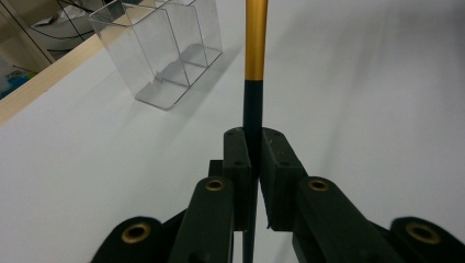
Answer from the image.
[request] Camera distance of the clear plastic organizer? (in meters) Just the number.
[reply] 0.223
